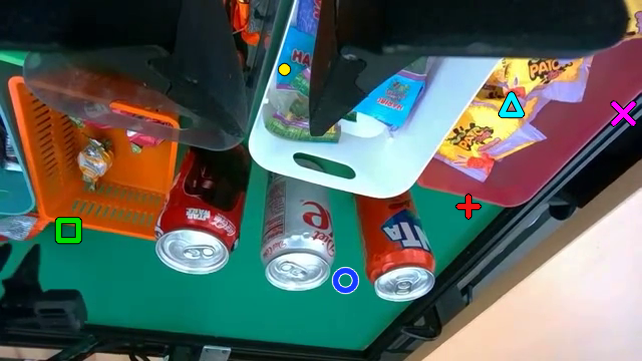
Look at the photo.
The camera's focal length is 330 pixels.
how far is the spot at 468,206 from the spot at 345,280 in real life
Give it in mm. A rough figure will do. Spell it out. two hundred thirteen millimetres
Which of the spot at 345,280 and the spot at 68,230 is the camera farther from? the spot at 345,280
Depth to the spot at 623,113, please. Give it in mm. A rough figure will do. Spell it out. three hundred fifteen millimetres
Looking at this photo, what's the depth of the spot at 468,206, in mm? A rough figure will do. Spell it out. four hundred eleven millimetres
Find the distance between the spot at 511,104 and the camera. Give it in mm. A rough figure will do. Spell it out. two hundred seventy-five millimetres
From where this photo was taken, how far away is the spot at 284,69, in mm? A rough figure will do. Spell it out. two hundred fifty-six millimetres
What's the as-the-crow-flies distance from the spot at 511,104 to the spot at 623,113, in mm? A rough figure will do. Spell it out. one hundred thirty-nine millimetres
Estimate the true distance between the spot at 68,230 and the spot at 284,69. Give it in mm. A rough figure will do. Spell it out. three hundred fifty-four millimetres
